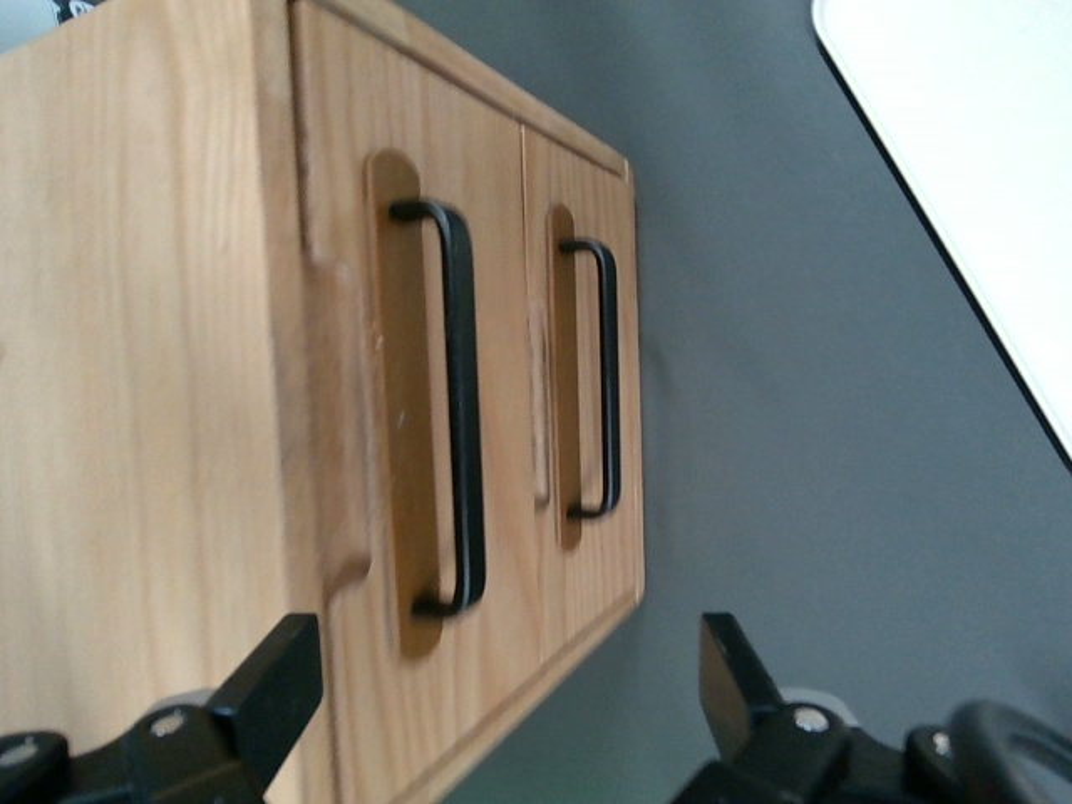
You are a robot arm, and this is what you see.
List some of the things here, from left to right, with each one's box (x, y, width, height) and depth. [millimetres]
- wooden cabinet: [0, 0, 643, 804], 234 mm
- white board: [812, 0, 260, 461], 375 mm

